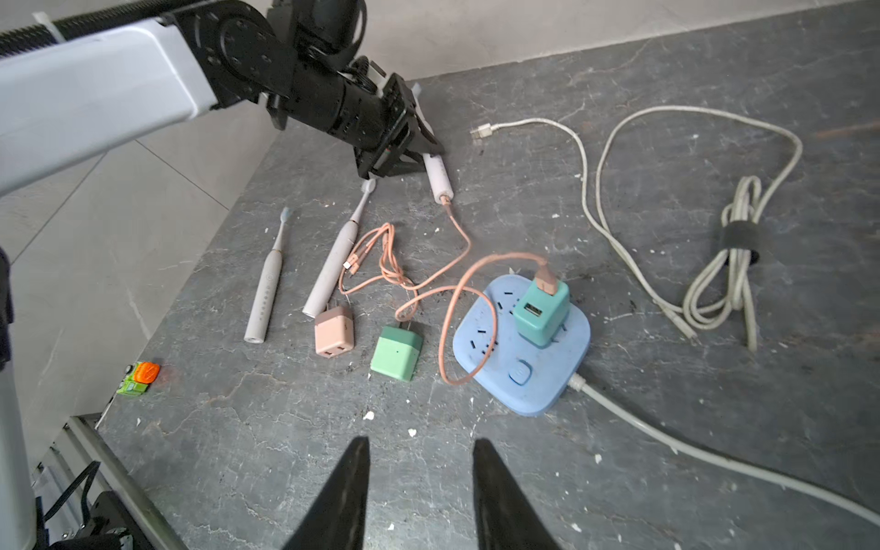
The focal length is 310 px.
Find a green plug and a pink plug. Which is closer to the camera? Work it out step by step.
Green plug: pixel (397, 352), depth ≈ 30.6 cm
Pink plug: pixel (334, 330), depth ≈ 34.7 cm
Compare the depths: 30.6 < 34.7
Answer: green plug
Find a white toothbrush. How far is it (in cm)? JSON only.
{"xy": [437, 176], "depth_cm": 39.8}
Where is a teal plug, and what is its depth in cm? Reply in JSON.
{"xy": [540, 309], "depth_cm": 22.0}
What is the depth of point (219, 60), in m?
0.213
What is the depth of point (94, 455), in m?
0.457
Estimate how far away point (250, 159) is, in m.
0.725
